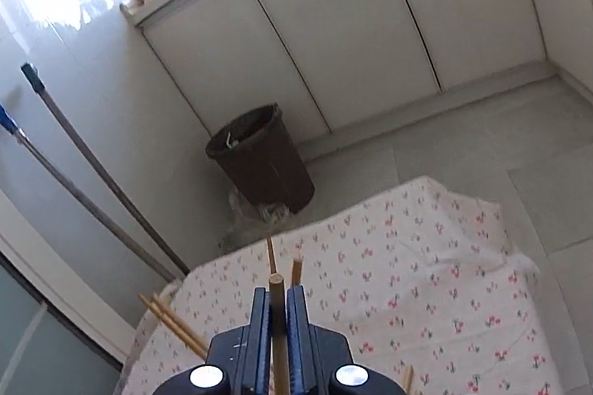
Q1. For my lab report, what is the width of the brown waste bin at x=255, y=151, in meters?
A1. 0.215 m.

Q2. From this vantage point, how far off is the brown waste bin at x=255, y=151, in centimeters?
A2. 106.7 cm.

